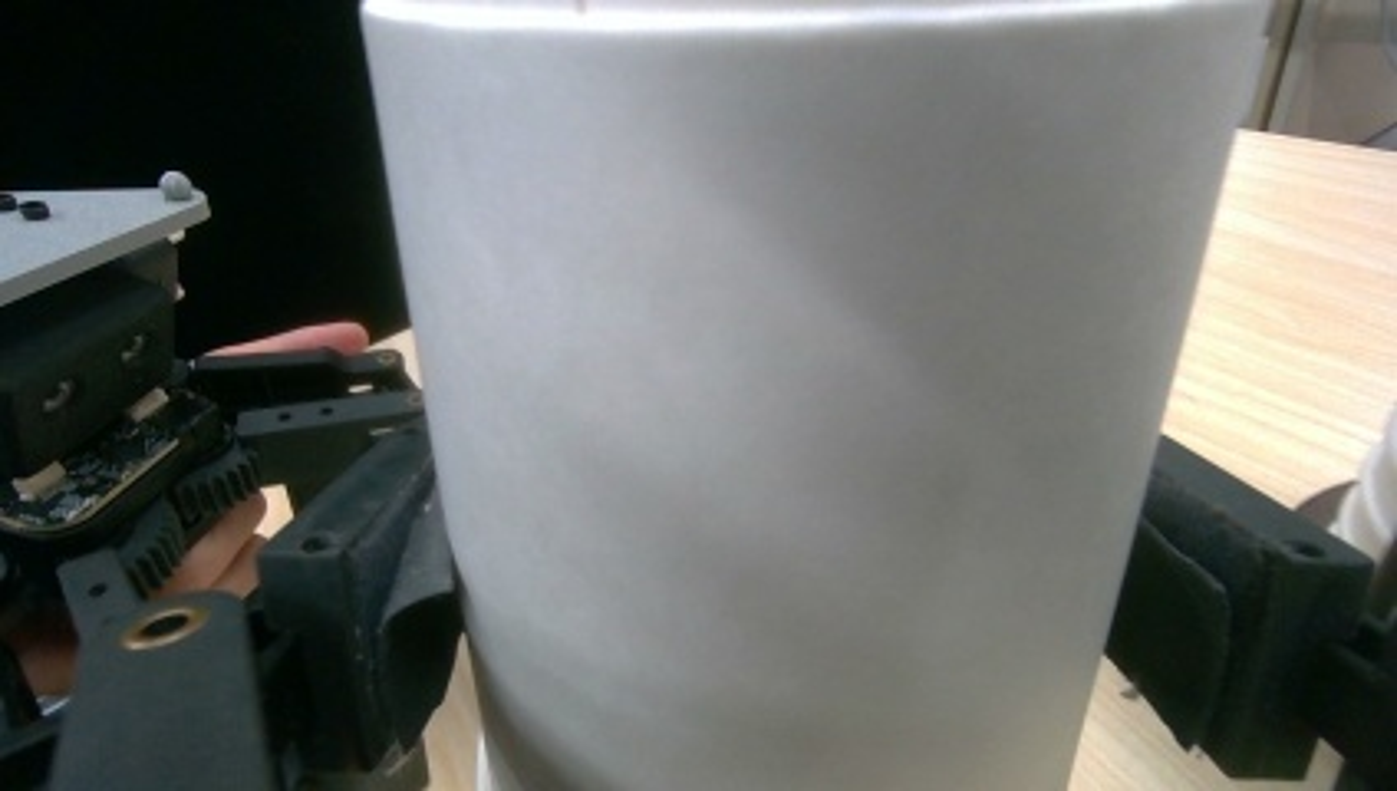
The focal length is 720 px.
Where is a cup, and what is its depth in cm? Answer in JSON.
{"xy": [792, 360], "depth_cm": 4.5}
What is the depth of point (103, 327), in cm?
15.1
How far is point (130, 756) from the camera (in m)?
0.049
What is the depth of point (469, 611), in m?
0.071
